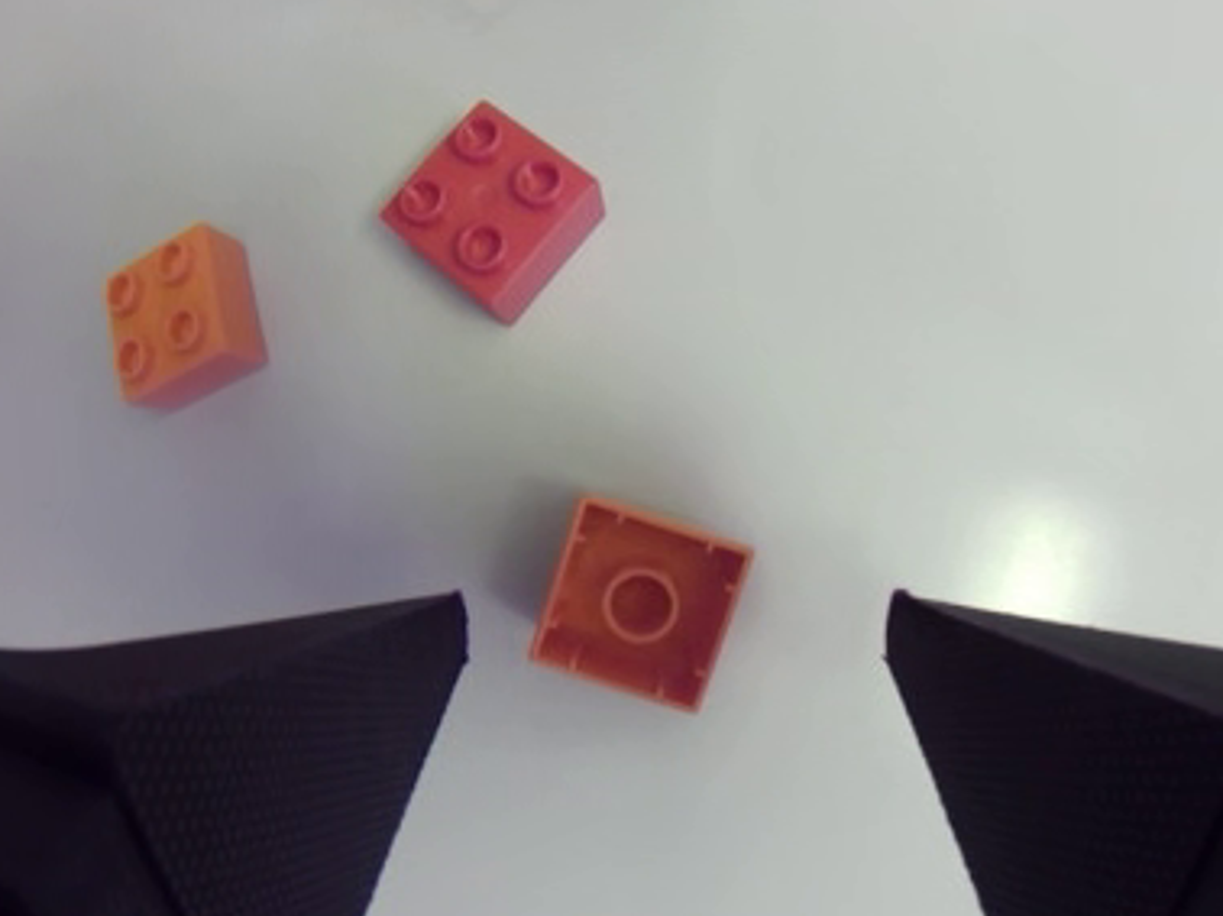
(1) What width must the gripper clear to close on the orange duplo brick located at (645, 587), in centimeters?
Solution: 3.0 cm.
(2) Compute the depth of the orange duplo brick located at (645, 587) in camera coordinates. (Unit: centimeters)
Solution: 12.6 cm.
